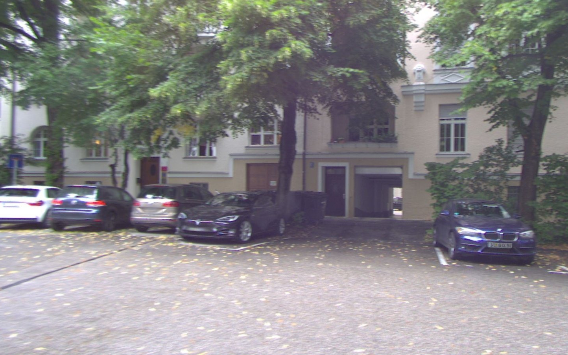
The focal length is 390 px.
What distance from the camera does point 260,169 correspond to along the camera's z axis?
21932 millimetres

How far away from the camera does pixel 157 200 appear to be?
1229 cm

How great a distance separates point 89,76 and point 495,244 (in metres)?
13.5

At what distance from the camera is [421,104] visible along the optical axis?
1883cm

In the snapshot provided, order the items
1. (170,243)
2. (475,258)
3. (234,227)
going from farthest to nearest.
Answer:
(234,227)
(170,243)
(475,258)

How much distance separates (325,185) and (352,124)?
463 cm

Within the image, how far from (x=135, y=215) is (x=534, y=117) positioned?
42.6ft

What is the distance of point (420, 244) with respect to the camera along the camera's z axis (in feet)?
35.3

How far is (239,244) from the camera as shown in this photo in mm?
9955

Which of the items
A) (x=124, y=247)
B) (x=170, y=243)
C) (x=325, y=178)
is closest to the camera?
(x=124, y=247)

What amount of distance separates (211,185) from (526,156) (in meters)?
16.1

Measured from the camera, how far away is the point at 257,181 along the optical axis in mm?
21987

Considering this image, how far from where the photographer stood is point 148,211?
1233 cm

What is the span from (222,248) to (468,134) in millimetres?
13937

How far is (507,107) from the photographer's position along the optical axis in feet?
39.0

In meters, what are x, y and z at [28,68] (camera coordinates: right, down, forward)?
(-8.10, -3.33, 13.28)

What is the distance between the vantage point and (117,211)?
1340 centimetres

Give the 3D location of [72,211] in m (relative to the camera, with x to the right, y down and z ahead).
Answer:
(-6.41, 1.02, 12.50)

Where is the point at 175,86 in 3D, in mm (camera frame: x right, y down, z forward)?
(-2542, -2078, 9529)

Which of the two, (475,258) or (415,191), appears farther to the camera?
(415,191)

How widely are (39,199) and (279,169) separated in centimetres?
795

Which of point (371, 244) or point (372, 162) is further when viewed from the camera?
point (372, 162)

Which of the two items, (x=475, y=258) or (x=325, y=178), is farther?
(x=325, y=178)
